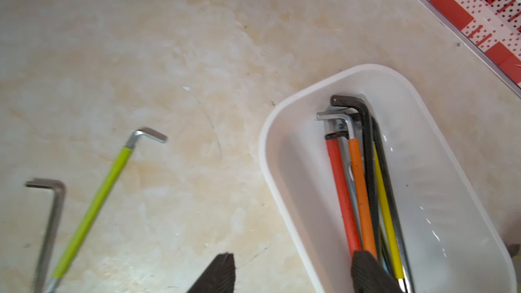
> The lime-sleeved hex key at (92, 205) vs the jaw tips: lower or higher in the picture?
higher
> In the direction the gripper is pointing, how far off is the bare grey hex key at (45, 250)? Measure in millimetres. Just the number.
77
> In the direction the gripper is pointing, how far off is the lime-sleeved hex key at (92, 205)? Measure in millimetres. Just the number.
104
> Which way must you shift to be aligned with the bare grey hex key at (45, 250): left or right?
left
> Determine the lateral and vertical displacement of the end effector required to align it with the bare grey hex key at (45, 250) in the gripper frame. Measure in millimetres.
226 left and 83 down
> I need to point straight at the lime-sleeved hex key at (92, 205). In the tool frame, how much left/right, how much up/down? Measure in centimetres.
19.3 left and 5.6 down
